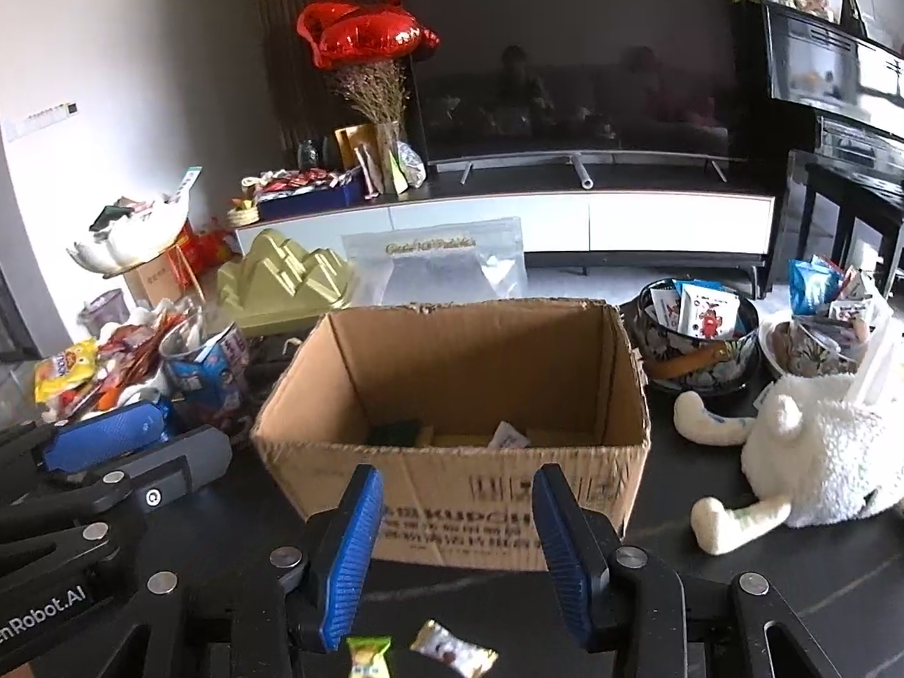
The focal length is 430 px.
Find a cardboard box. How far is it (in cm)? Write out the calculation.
Pixel: (557, 368)
Edges: (450, 305), (450, 565)
Span in the image = 565 − 305 = 260 px
Real span ≈ 19.9 cm
Distance from the camera = focal length × real span / span in the image = 430 × 19.9 / 260 = 32.9 cm
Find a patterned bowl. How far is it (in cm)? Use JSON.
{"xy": [728, 365], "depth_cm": 38.8}
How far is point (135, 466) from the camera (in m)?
0.098
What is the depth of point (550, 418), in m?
0.385
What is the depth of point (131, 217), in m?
0.413
